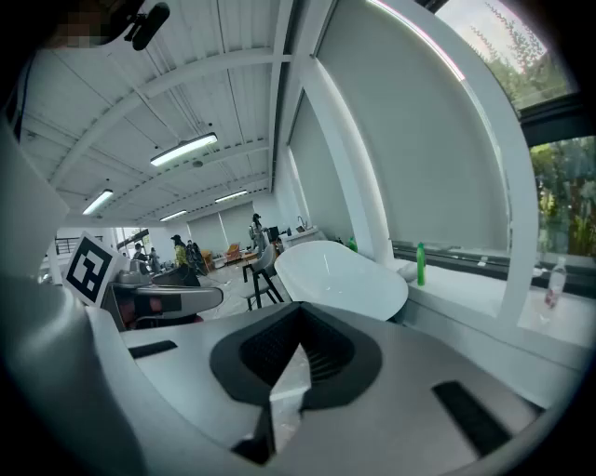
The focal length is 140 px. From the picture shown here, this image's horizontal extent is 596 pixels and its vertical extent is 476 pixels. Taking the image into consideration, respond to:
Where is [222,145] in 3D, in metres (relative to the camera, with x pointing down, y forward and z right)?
(-1.738, 2.237, -1.478)

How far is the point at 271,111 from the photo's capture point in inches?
63.72

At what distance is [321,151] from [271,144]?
1.532 meters

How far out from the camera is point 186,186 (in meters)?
3.048

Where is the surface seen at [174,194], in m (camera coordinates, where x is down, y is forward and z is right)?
(-1.158, 3.127, -3.508)

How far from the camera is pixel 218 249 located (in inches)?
167.10

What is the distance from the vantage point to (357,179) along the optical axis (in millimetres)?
904

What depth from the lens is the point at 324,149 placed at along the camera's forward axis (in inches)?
55.77

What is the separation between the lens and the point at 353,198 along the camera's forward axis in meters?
1.001

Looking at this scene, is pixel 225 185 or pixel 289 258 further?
pixel 225 185

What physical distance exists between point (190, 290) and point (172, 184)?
412.8 centimetres

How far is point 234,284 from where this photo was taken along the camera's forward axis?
2875 mm

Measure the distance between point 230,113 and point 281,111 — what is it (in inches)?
31.03

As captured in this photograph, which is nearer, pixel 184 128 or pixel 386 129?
pixel 386 129

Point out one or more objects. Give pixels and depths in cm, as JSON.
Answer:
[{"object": "tub", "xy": [340, 272], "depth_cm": 133.1}]

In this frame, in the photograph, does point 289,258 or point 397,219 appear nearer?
point 397,219

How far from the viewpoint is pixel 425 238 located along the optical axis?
2.192 ft

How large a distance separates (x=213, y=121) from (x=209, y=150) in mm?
738
